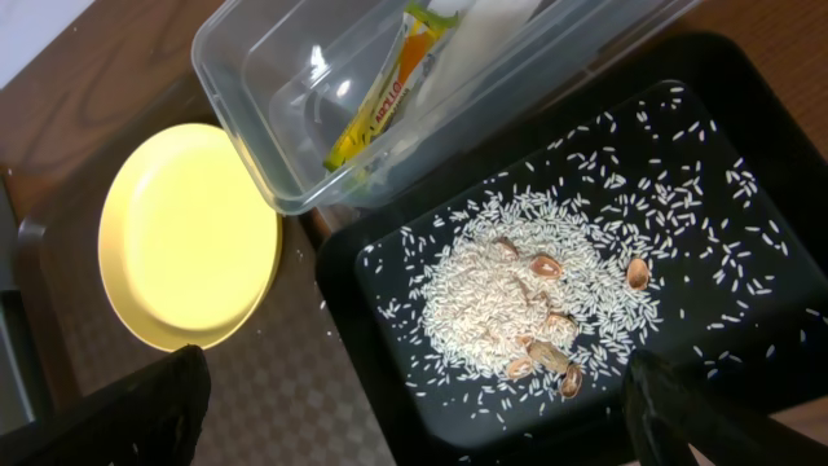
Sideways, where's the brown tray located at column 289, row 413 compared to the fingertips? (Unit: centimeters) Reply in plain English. Roughly 9.3 centimeters left for the brown tray located at column 289, row 413.
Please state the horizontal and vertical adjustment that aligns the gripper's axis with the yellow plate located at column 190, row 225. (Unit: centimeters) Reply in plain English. Aligning the claw with the yellow plate located at column 190, row 225 in the gripper frame takes 18.9 centimeters left and 7.3 centimeters down.
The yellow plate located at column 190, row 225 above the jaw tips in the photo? Yes.
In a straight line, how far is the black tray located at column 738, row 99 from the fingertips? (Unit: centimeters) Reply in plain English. 25.6 centimeters.
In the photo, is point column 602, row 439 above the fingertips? No.
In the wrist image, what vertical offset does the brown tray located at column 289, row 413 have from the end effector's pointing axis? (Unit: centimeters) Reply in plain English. Jog 18.7 centimeters down.
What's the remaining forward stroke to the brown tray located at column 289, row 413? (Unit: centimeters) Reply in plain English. 15.9 centimeters in the pointing direction.
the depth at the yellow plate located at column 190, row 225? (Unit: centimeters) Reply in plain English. 35.6 centimeters from the camera.
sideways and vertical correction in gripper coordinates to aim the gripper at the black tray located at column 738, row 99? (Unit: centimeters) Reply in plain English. The in-plane displacement from the gripper axis to the black tray located at column 738, row 99 amounts to 18.4 centimeters right and 4.2 centimeters up.
